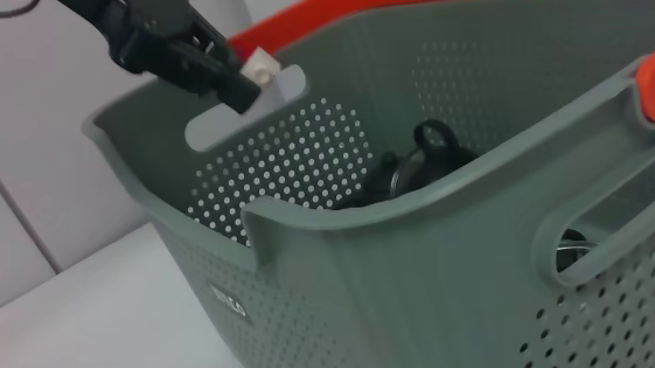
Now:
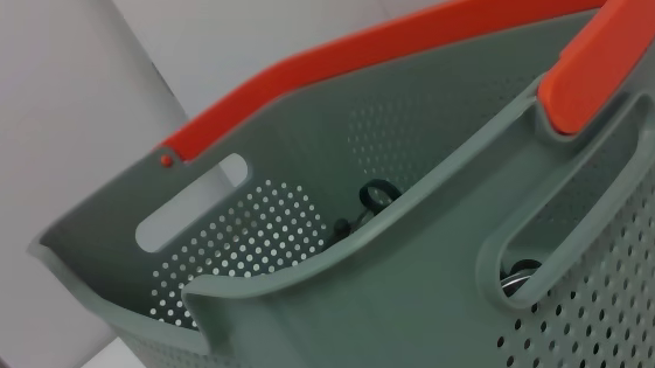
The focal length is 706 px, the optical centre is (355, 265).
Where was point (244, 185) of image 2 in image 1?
[299, 99]
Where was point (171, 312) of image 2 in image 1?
[207, 214]
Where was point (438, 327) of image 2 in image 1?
[485, 291]
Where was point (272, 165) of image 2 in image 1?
[331, 84]
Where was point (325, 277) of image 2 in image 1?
[389, 224]
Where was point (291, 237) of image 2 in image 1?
[335, 160]
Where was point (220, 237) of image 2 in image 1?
[266, 148]
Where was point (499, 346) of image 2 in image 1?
[537, 317]
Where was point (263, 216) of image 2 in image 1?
[312, 134]
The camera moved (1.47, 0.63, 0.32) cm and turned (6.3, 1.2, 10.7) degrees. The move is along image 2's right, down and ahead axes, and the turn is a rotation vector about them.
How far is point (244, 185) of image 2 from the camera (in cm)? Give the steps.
In image 1: (299, 99)
Lens distortion: small
Without the rotation = (299, 99) rotated by (-6.3, -1.2, -10.7) degrees = (263, 193)
Parallax in x = 263 - 244 = 19 px
Pixels from centre = 263 - 355 = -92 px
Depth = (focal length × move right - pixels from centre × move ahead) / parallax = (706 × 1.47 - (-92) × 0.32) / 19 = (1037.82 - (-29.44)) / 19 = 1067.26 / 19 = 56.2 cm
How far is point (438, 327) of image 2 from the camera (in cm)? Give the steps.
In image 1: (485, 291)
Lens distortion: small
Without the rotation = (485, 291) rotated by (-6.3, -1.2, -10.7) degrees = (481, 345)
Parallax in x = 481 - 438 = 43 px
Pixels from centre = 481 - 355 = 126 px
Depth = (focal length × move right - pixels from centre × move ahead) / parallax = (706 × 1.47 - 126 × 0.32) / 43 = (1037.82 - 40.32) / 43 = 997.5 / 43 = 23.2 cm
